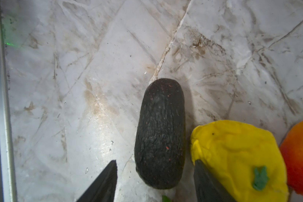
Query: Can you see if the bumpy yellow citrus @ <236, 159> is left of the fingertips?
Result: Nope.
